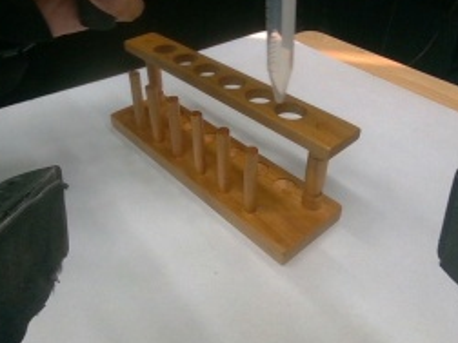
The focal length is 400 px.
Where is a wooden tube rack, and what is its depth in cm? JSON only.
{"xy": [275, 204], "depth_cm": 30.4}
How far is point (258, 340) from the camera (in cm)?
23.5
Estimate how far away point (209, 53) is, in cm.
56.4
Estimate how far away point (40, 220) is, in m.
0.076
